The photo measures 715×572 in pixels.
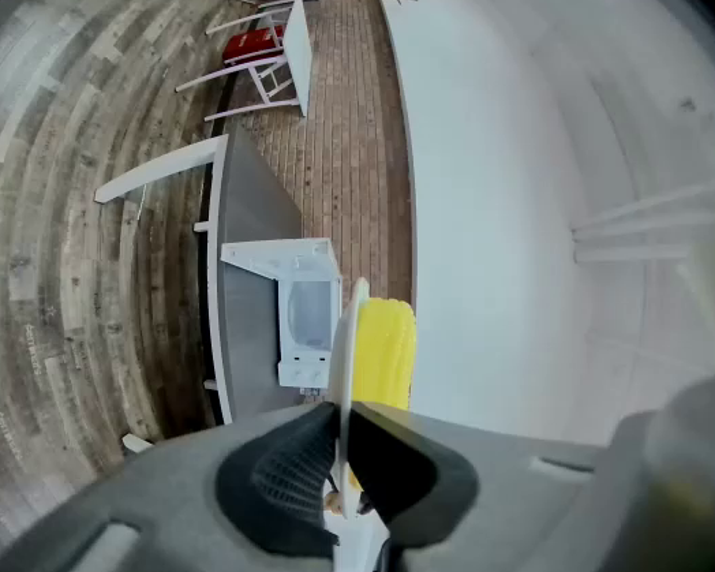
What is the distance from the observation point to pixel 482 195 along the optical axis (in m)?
1.153

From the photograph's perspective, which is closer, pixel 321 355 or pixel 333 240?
pixel 321 355

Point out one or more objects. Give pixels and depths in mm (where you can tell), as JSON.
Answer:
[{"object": "plate", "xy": [351, 336]}, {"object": "corn", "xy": [385, 352], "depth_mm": 135}]

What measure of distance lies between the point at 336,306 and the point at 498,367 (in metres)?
1.192

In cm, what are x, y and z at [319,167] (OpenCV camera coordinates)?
(-23.3, -77.7, 124.3)

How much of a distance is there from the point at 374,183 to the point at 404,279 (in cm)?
63.5

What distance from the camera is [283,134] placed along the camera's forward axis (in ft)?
4.041

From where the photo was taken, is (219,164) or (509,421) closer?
(219,164)

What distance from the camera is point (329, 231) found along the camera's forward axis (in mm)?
1247

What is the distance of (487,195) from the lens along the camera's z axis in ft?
3.787

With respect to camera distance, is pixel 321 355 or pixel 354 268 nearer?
pixel 321 355

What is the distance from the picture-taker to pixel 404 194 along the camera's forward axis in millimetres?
1266

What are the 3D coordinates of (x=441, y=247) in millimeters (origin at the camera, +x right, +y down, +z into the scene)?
(480, -223, 1144)

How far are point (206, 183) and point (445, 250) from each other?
165.9 cm

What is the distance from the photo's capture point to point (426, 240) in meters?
1.140

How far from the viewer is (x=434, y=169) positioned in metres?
1.140

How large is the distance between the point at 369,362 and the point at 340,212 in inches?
48.58

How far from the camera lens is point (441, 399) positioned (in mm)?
1155
